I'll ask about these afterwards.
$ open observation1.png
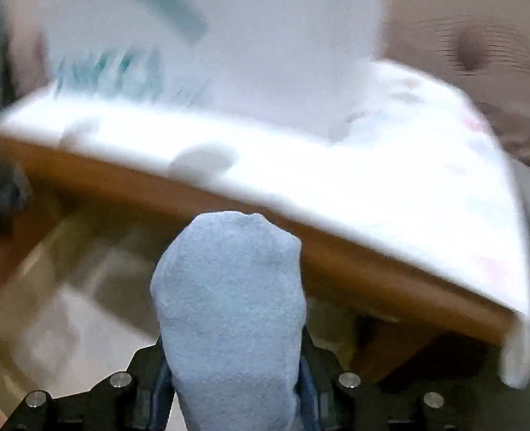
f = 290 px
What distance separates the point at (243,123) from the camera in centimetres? Estimated at 16.1 centimeters.
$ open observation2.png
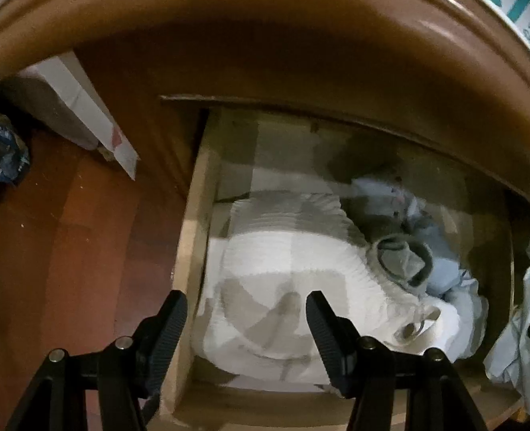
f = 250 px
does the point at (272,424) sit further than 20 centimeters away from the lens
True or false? false
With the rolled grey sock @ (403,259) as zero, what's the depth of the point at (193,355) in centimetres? It's 3.5 centimeters deeper.
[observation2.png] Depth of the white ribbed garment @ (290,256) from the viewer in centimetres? 15.2 centimeters or so.
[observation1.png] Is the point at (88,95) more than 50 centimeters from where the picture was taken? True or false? false
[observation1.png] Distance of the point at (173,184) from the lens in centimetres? 12.0 centimeters or so.
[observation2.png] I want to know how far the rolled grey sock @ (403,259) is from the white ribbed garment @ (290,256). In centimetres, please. Approximately 7.6 centimeters.
